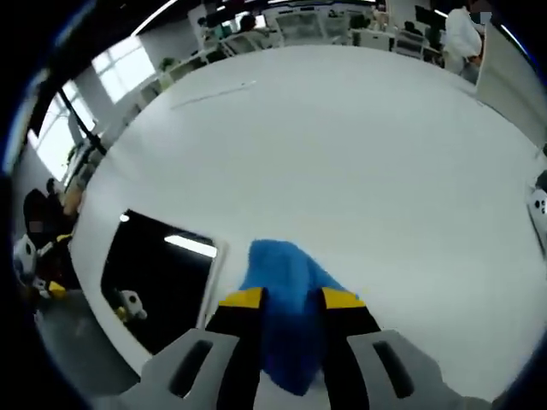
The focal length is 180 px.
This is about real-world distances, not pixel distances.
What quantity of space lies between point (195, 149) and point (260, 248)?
0.232 metres

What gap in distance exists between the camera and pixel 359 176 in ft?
0.600

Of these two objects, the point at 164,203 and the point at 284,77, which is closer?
the point at 164,203

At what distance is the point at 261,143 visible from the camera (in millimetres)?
236

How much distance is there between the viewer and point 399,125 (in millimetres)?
216

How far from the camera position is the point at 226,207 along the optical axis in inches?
7.58

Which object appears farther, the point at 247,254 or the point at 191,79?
the point at 191,79

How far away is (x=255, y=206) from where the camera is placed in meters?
0.186

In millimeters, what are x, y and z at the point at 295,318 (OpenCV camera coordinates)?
(8, 68, 96)

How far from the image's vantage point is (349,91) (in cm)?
28.4

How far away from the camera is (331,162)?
0.651 ft

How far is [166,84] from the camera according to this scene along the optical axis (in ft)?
7.972

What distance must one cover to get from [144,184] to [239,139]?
0.196 meters

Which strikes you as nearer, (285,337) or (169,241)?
(285,337)

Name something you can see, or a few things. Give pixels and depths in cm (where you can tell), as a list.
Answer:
- mirror (158,278)
- cloth (286,286): 10.7 cm

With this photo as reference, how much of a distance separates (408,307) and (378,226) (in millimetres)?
83

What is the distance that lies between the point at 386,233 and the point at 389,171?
7.9cm

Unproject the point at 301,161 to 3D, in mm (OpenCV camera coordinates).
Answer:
(21, -55, 206)
